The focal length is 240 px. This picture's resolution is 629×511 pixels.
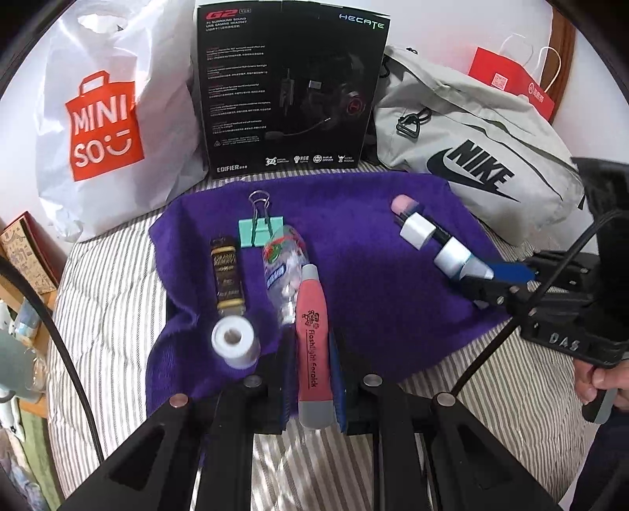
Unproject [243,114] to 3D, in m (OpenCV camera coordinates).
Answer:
(-0.077, -0.182, 0.228)

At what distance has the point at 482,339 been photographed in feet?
0.641

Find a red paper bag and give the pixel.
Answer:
[512, 78]

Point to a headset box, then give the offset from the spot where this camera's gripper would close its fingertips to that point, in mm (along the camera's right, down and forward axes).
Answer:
(291,89), offset (-22, -242, 85)

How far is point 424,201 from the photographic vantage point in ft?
0.943

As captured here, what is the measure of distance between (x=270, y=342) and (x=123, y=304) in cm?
15.5

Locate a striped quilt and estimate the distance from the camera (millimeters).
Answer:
(118,283), 195 millimeters

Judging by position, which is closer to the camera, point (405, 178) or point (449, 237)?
point (449, 237)

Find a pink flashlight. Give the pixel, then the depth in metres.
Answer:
(313, 345), 0.115 metres

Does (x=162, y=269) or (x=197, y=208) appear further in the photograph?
(x=197, y=208)

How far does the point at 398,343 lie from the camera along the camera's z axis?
0.609 feet

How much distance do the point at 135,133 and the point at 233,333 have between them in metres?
0.196

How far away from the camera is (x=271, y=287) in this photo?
0.591 ft

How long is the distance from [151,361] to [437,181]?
1.185ft

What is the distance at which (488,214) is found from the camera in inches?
10.80

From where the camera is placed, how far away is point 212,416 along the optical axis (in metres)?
0.065

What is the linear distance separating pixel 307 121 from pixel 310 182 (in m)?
0.089

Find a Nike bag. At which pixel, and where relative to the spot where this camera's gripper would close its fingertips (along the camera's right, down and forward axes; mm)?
[484, 157], offset (229, -187, 100)

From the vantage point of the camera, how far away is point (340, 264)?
0.737ft

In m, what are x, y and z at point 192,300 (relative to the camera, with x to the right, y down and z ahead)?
(-0.087, 0.021, 0.163)

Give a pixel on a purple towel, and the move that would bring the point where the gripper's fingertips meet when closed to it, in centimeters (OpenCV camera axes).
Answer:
[353, 256], offset (4.1, -5.0, 10.1)

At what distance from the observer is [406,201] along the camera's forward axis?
0.870 feet

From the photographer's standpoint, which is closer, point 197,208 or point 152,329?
point 152,329
